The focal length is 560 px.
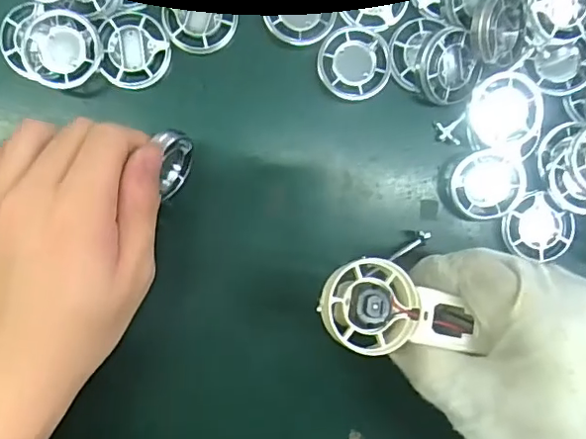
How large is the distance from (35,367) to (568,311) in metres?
0.213

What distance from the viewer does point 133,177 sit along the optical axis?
9.74 inches

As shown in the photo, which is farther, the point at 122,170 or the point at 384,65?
the point at 384,65

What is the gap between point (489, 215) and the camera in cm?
30.8

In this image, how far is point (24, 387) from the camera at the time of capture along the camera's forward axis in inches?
9.21

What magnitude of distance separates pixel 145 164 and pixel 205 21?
3.73 inches

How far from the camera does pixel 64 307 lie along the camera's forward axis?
0.230m

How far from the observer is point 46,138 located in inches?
10.04

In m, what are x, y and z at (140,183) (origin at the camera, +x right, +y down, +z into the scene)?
(-0.067, -0.016, 0.249)

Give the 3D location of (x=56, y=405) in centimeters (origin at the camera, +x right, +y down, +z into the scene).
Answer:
(-10.4, 8.2, 24.8)

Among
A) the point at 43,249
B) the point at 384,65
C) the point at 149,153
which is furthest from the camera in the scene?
the point at 384,65

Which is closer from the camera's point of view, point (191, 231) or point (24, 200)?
point (24, 200)

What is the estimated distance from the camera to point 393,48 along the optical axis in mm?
300

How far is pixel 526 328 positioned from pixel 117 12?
0.245 meters

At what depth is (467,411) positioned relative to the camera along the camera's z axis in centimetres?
22.9

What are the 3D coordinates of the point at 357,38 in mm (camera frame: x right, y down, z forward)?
(34, -96, 298)

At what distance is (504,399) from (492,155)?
0.135m

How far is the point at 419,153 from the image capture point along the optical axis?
0.311 meters

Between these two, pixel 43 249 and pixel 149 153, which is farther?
pixel 149 153

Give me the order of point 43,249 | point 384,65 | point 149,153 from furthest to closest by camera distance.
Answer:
point 384,65
point 149,153
point 43,249

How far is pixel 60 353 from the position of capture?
236 mm

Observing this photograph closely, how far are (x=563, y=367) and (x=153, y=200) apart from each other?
18.0 cm

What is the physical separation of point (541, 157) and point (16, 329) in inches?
10.67
